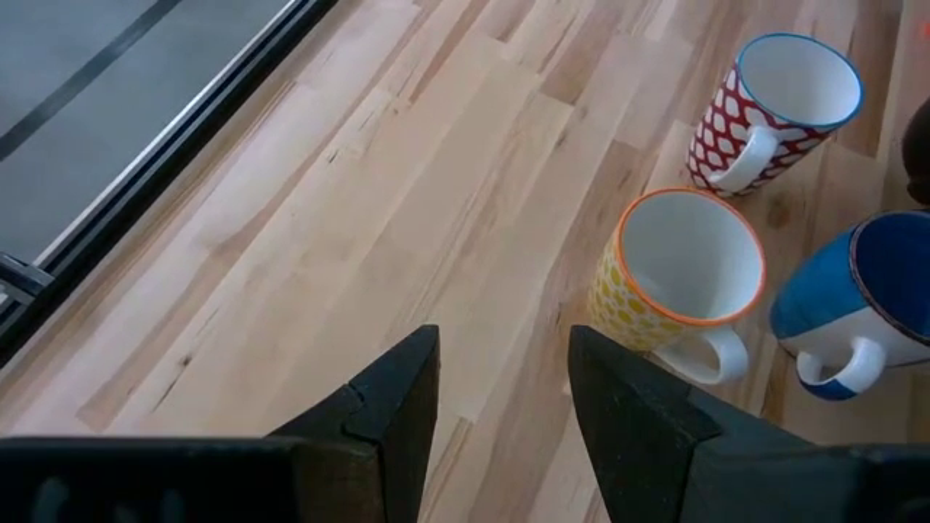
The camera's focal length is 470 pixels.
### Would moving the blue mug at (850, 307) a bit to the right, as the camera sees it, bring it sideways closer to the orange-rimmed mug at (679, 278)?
no

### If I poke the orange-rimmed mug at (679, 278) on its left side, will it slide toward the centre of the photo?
no

